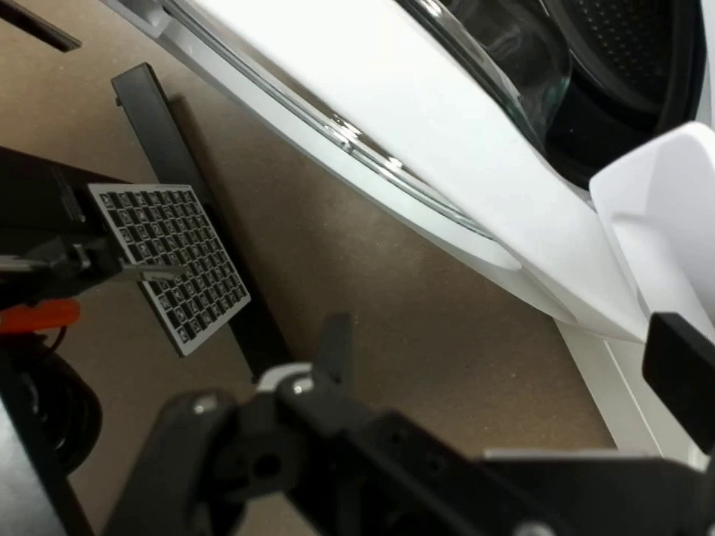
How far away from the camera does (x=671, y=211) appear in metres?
0.151

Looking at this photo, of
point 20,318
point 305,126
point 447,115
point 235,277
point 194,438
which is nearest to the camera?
point 194,438

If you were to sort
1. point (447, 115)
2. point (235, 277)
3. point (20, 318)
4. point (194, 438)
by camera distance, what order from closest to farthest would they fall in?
point (194, 438) < point (447, 115) < point (20, 318) < point (235, 277)

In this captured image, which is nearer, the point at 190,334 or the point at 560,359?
the point at 190,334

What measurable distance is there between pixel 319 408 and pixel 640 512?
0.192ft

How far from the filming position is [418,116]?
199 mm

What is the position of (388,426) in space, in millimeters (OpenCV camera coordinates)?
(5, 28, 95)

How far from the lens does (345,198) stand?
0.982 metres

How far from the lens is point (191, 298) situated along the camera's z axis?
2.149ft

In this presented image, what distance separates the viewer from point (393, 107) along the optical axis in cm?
19.8

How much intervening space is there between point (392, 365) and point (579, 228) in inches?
31.13

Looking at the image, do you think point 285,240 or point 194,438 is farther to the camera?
point 285,240

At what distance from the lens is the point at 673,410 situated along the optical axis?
140 mm

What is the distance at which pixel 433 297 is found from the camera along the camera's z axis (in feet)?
3.181

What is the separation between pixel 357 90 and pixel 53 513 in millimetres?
223

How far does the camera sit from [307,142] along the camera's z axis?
0.616m

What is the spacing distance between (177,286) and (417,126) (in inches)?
19.47

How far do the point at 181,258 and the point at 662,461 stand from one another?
646mm

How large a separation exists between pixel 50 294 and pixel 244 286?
1.769ft

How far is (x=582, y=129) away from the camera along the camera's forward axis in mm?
530

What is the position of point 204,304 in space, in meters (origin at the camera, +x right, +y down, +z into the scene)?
(-0.187, 0.044, 0.686)

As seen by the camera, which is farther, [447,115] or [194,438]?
[447,115]

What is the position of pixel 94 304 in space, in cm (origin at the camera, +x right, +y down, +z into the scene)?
(-46.9, 6.6, 101.6)
